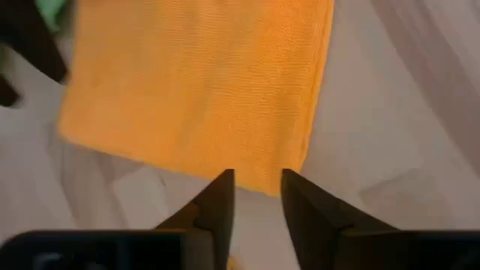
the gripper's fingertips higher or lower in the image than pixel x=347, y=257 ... Higher.
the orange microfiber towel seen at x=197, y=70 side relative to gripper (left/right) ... Left.
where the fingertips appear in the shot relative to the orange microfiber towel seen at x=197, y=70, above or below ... Below.
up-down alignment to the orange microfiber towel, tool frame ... Up by 0.036 m.
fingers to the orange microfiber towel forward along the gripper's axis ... 0.106 m.
